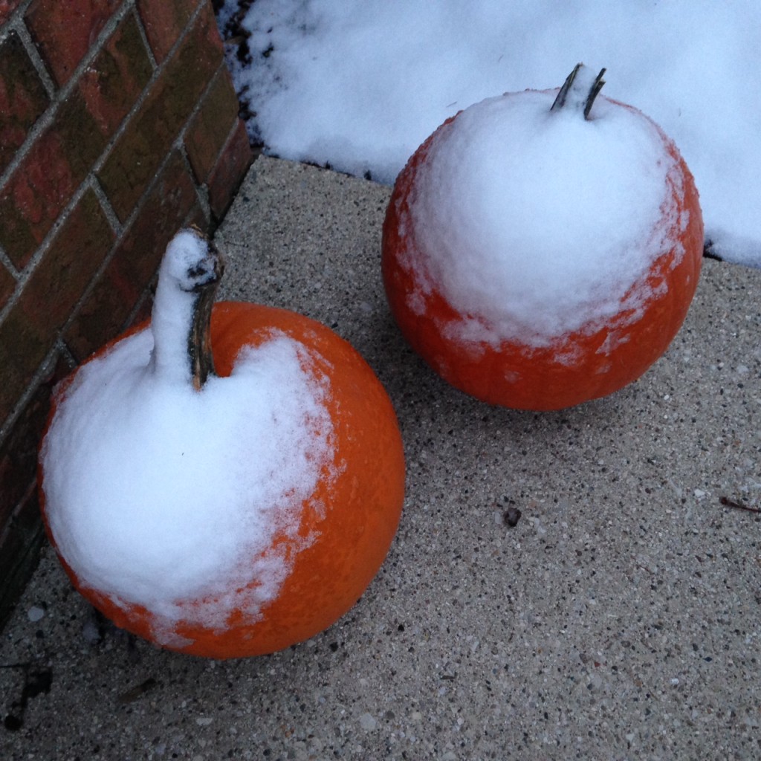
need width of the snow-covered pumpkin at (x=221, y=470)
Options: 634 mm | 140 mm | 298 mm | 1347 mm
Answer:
298 mm
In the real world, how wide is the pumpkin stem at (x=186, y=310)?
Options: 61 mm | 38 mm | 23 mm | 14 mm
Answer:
38 mm
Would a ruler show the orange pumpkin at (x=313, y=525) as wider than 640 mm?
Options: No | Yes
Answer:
No
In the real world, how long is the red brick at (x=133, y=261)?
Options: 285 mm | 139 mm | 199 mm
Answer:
199 mm
